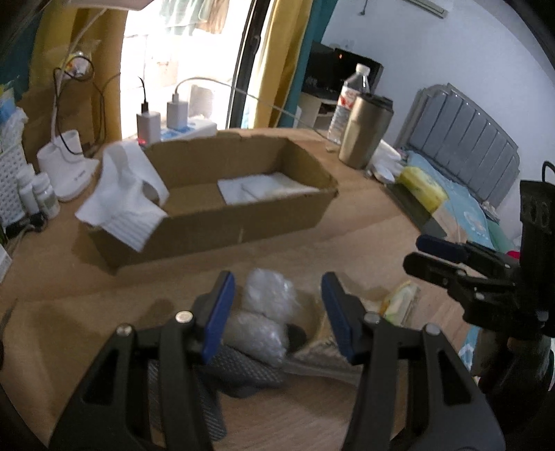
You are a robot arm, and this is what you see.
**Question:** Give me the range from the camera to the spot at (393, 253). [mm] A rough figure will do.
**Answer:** 273 millimeters

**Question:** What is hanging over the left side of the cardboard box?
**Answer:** A white piece of cloth is hanging over the left side of the box.

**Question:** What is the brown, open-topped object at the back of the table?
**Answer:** It is an open cardboard box.

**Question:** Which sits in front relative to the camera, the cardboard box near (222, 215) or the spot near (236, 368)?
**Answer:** The spot near (236, 368)

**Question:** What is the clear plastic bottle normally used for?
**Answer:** It is normally used for holding something to drink, such as water.

